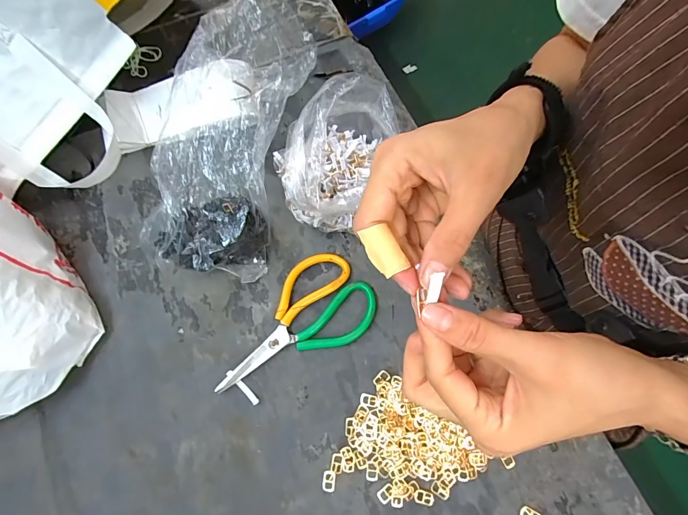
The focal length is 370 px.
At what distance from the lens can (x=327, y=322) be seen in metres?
0.425

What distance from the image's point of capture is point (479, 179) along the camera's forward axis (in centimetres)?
18.4

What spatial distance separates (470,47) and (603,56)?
1.453 meters

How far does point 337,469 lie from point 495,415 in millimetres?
252

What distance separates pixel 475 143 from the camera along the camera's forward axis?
0.190 metres

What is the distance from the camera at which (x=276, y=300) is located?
17.20 inches

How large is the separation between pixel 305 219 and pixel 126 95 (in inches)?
11.68

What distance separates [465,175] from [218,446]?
1.200ft

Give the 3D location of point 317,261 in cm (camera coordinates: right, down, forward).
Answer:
(-3.1, 0.4, 44.3)

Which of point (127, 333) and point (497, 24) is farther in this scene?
point (497, 24)

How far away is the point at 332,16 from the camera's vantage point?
1.765 feet

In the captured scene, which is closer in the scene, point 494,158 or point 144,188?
point 494,158

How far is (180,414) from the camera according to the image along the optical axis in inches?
15.74

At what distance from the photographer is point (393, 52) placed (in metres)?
1.383

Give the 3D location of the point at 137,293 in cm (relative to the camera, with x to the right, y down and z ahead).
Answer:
(-24.6, 4.3, 44.3)

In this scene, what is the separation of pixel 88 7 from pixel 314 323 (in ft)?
1.355

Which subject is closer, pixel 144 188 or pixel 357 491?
pixel 357 491

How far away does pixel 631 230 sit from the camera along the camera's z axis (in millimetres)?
224

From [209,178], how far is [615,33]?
1.146 ft

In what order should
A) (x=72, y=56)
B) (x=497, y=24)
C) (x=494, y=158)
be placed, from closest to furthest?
(x=494, y=158) → (x=72, y=56) → (x=497, y=24)

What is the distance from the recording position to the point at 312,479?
0.378 metres

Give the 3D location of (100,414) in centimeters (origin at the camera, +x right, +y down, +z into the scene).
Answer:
(-26.5, 17.1, 40.5)

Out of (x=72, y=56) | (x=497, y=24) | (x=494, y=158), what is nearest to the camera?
(x=494, y=158)
